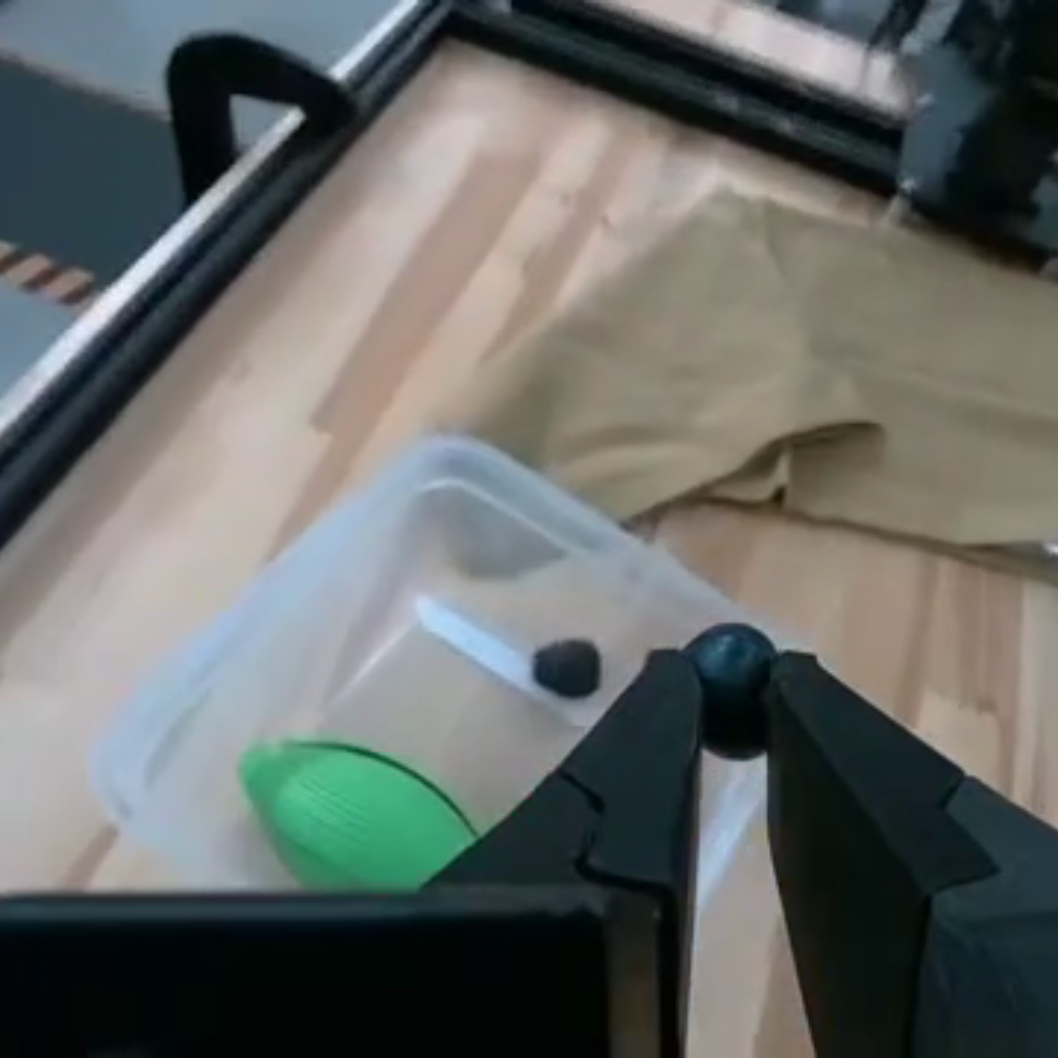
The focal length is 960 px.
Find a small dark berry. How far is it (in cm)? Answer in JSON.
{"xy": [730, 659], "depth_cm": 10.7}
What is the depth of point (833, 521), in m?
0.46
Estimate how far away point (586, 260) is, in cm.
52.7
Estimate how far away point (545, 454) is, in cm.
44.1
